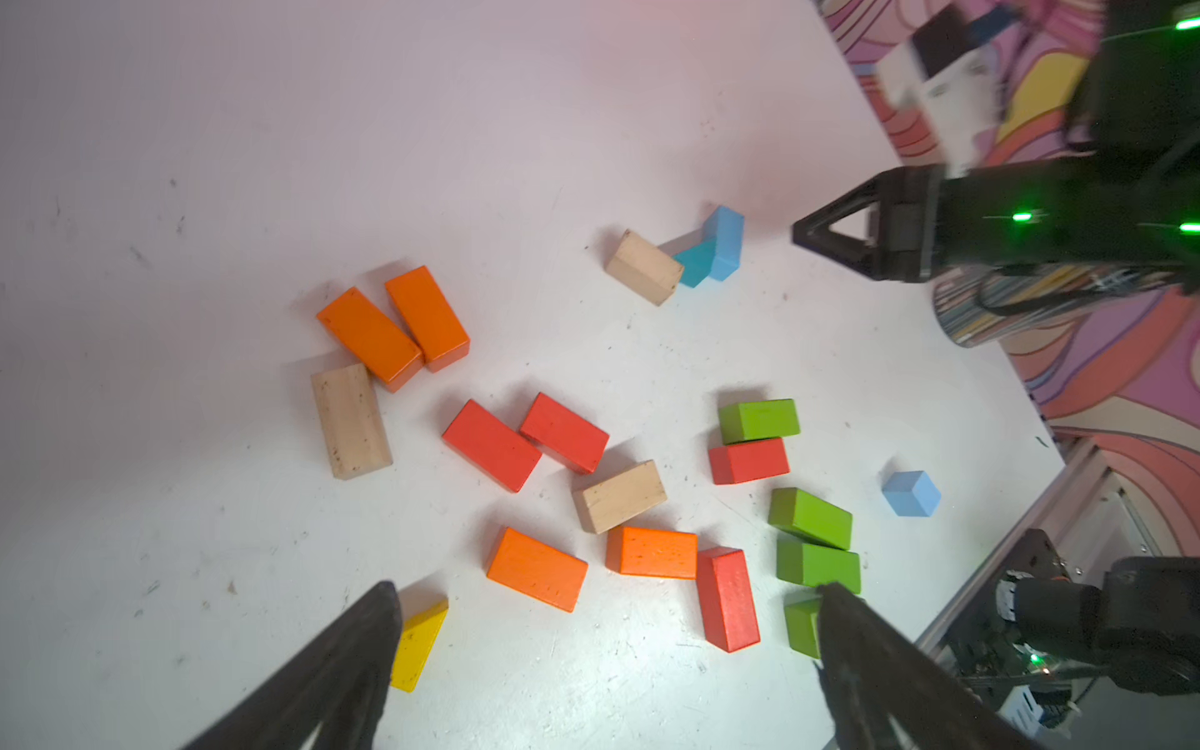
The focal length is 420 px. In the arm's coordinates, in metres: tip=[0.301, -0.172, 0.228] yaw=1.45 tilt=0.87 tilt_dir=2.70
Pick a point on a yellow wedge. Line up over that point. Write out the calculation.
Yellow wedge: pixel (419, 640)
Spot straight below the gripper: (497, 556)
Gap right in the image ≈ -0.040 m
Gap up in the image ≈ -0.039 m
Image right, in the arm's axes = (cos(yaw), sin(yaw)) = (cos(1.45), sin(1.45)) = (0.121, 0.993)
Image up, in the arm's axes = (-sin(yaw), cos(yaw)) = (-0.993, 0.121)
Move = gap right * image right + gap up * image up = -0.040 * (0.121, 0.993) + (-0.039) * (-0.993, 0.121) = (0.034, -0.044) m
Goal = tip + move = (0.301, -0.172) + (0.034, -0.044) = (0.335, -0.216) m
Distance to move = sqrt(0.034^2 + (-0.044)^2) = 0.056 m
Already lined up (within 0.02 m)? 0.056 >= 0.02, so no
